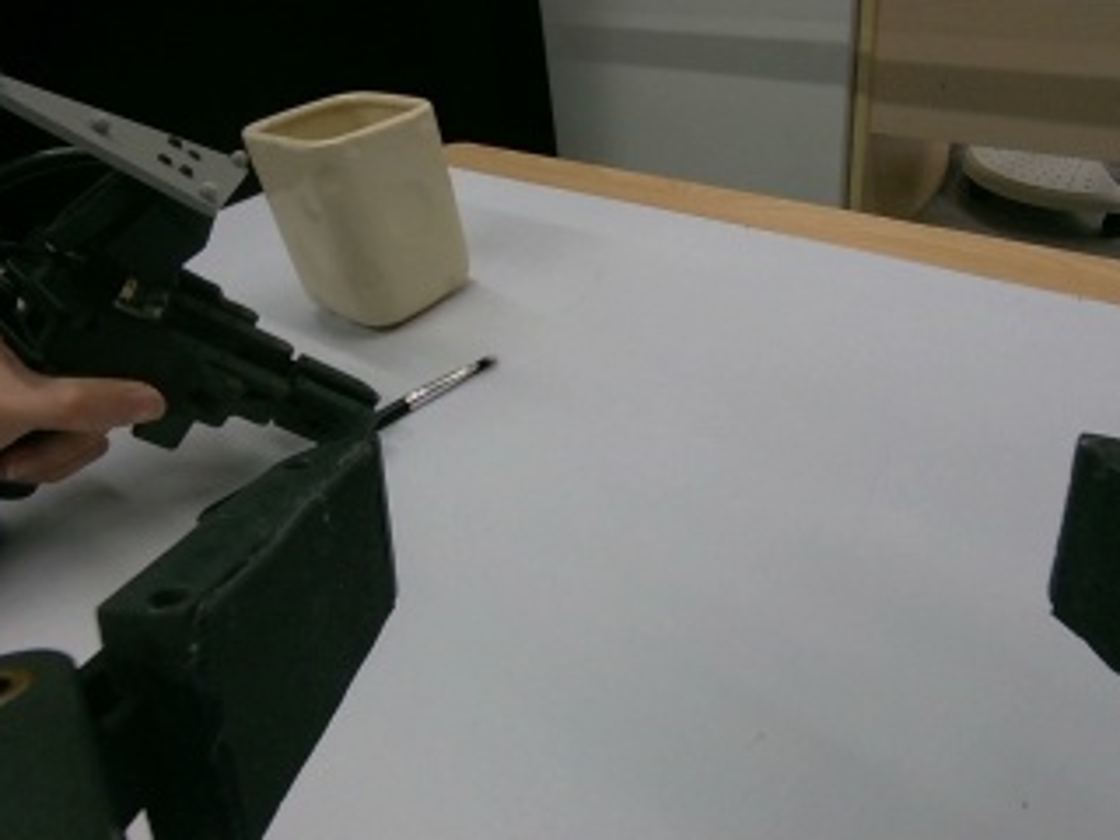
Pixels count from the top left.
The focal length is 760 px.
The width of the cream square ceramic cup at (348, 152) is 3.8 inches.
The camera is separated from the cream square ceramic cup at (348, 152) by 14.4 inches.
